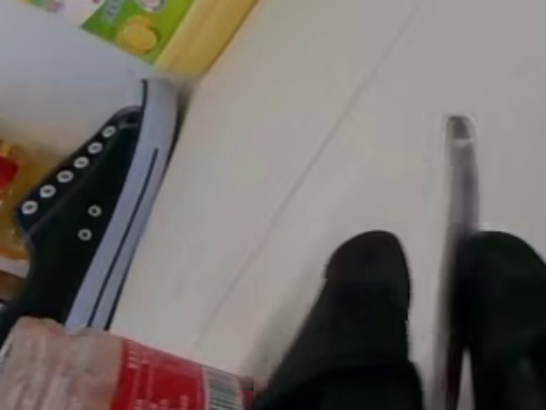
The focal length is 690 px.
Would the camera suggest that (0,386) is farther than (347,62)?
No

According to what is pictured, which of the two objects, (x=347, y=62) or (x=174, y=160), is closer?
(x=347, y=62)

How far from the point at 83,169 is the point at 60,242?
2.56 inches

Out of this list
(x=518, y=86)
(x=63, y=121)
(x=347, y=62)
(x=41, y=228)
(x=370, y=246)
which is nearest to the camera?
(x=370, y=246)

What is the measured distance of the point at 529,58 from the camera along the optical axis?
7.17 inches

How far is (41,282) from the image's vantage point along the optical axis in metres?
0.53

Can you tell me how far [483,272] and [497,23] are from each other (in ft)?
0.48

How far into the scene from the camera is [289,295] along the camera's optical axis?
262mm

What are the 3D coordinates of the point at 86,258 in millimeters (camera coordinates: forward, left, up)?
(539, 138, -40)

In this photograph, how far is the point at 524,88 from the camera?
179mm

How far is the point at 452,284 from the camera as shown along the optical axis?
8.8cm

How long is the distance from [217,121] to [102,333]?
0.29 metres

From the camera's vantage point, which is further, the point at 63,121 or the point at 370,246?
the point at 63,121

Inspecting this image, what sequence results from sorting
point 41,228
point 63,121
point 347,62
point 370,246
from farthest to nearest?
point 63,121, point 41,228, point 347,62, point 370,246

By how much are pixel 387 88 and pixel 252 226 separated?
10.6 cm

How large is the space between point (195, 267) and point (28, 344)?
189 millimetres

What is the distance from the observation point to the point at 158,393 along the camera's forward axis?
8.13 inches

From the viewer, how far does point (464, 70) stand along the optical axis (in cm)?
21.3

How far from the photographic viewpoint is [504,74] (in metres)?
0.19

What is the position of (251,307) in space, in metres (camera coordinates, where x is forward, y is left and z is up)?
(0.293, 0.008, -0.043)

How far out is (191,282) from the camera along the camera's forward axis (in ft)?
1.26

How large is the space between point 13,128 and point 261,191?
43.1cm

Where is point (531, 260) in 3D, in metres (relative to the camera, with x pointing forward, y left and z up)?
(0.082, -0.032, -0.007)
